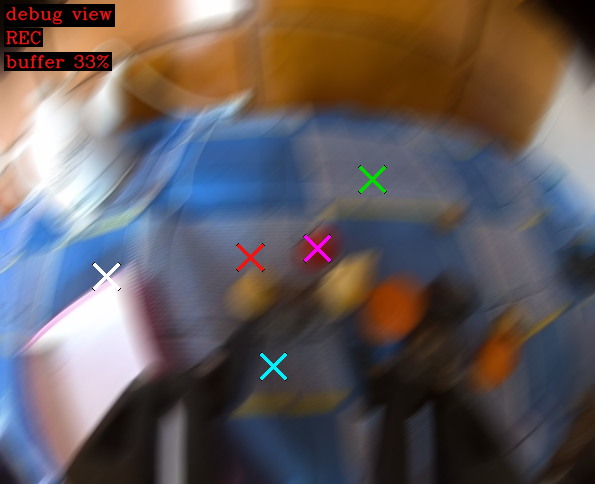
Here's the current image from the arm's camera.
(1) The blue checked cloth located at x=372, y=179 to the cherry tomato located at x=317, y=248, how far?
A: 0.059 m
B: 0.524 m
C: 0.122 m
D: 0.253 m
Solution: C
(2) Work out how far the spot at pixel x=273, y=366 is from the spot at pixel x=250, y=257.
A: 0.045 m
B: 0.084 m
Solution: B
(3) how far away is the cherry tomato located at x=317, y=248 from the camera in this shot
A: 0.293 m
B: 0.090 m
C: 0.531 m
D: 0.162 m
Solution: D
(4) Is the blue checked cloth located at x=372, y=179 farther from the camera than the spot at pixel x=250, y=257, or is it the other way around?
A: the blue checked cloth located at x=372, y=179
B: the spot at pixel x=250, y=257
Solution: A
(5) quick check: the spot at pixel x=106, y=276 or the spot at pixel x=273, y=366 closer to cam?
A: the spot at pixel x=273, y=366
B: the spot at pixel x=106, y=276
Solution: A
